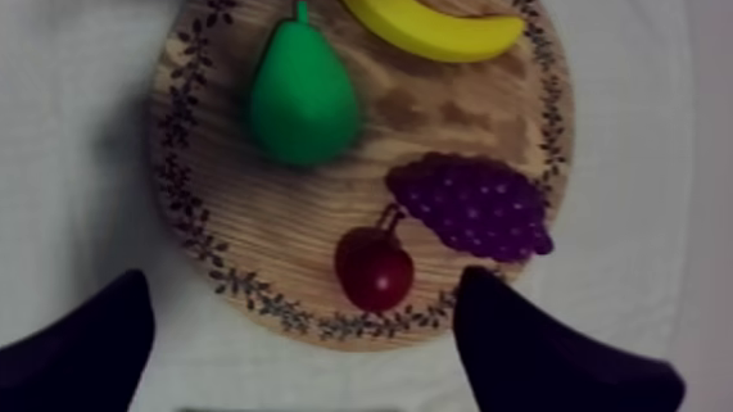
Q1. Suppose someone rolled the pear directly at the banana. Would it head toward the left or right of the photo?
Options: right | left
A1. right

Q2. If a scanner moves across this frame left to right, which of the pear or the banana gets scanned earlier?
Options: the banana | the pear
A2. the pear

